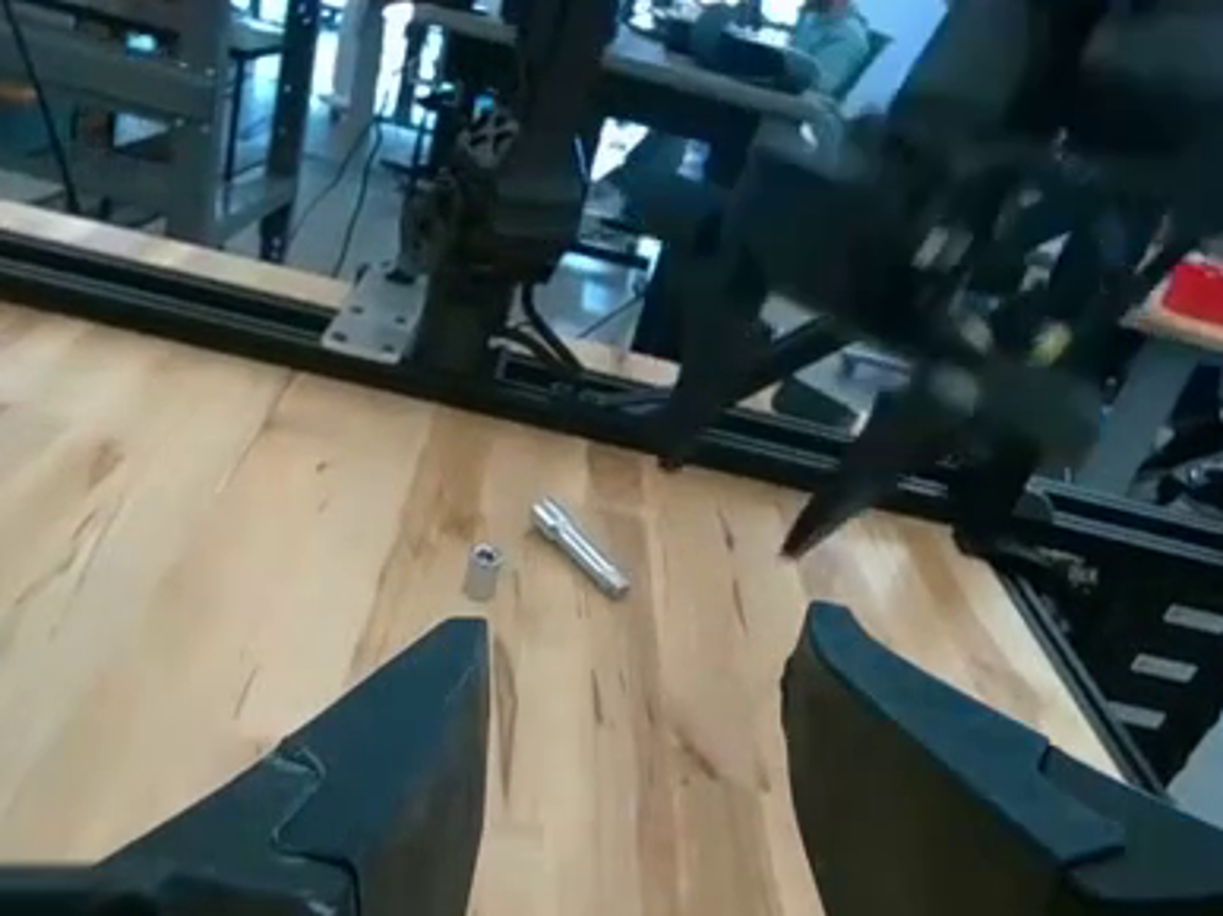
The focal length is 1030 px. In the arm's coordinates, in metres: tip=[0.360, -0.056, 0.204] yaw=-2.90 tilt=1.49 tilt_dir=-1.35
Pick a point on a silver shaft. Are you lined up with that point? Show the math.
Silver shaft: pixel (554, 522)
Spot straight below the gripper: below the picture
Offset right in the picture ~ 0.033 m
Offset up in the picture ~ 0.394 m
Picture right, in the arm's axes = (cos(yaw), sin(yaw)) = (cos(-2.90), sin(-2.90)) = (-0.971, -0.239)
Picture up, in the arm's axes = (-sin(yaw), cos(yaw)) = (0.239, -0.971)
Move = offset right * picture right + offset up * picture up = 0.033 * (-0.971, -0.239) + 0.394 * (0.239, -0.971) = (0.062, -0.390) m
Target = tip + move = (0.360, -0.056) + (0.062, -0.390) = (0.422, -0.446) m
Distance to move = sqrt(0.062**2 + (-0.390)**2) = 0.395 m
Lined up (within 0.02 m)? 0.395 >= 0.02, so no
